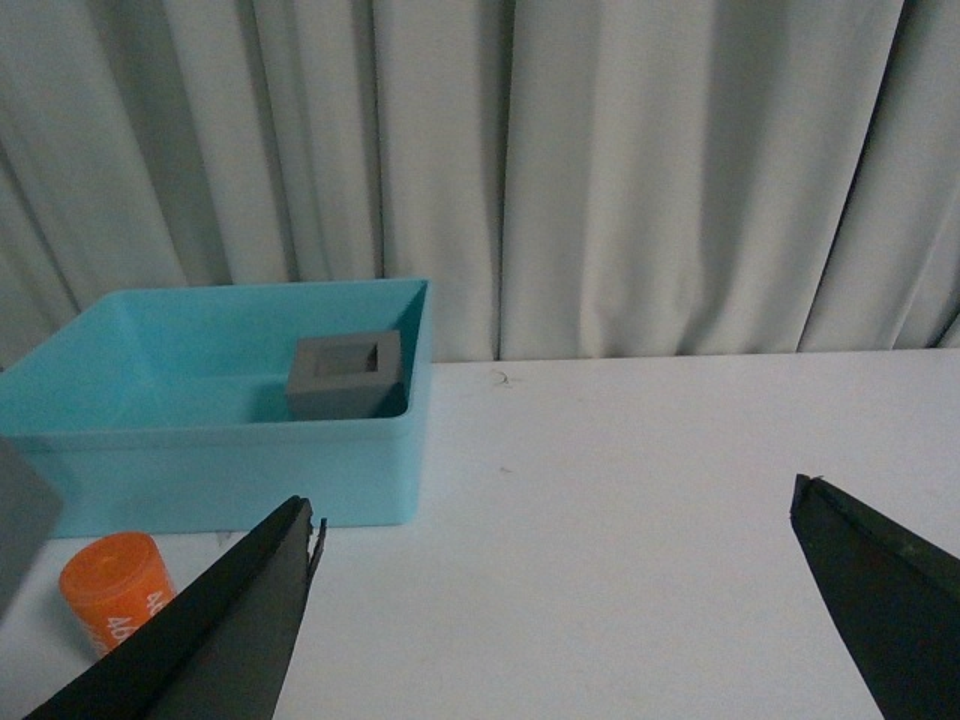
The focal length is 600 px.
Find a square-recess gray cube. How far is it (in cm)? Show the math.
Location: (345, 375)
Endpoints: (289, 380), (401, 372)
Apparent span = √((401 - 289)² + (380 - 372)²) = 112 px
Physical span ≈ 8.7 cm
Depth = focal length · physical span / apparent span = 600 · 8.7 / 112 = 46.6 cm
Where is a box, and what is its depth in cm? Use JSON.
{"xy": [147, 411], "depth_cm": 57.8}
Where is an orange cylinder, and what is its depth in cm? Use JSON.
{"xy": [114, 584], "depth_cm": 30.0}
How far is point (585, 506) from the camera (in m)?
0.453
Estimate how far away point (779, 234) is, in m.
0.552
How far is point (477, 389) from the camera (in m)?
0.594
